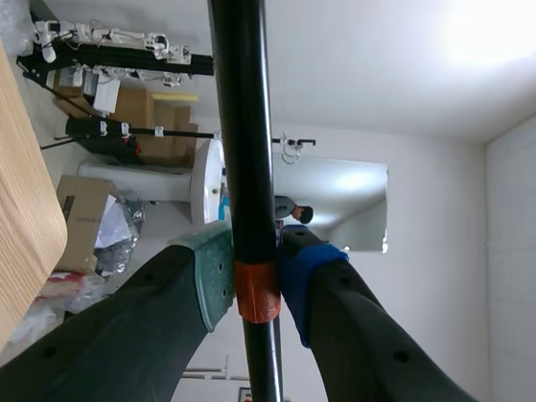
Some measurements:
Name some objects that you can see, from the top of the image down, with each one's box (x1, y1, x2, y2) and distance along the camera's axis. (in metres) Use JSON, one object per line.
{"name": "white robot arm", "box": [35, 21, 191, 64], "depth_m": 1.438}
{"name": "cardboard box", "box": [48, 68, 101, 118], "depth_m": 1.758}
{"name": "cardboard box", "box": [108, 87, 156, 129], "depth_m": 2.011}
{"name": "cardboard box", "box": [137, 104, 198, 167], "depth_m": 2.235}
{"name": "black metal stand", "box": [40, 116, 316, 150], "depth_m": 1.845}
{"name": "white sink", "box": [79, 140, 224, 226], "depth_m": 1.980}
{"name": "wall mirror", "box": [272, 154, 387, 251], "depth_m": 2.489}
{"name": "cardboard box", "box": [55, 176, 118, 272], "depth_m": 1.850}
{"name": "clear plastic bag", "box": [94, 200, 145, 275], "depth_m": 1.969}

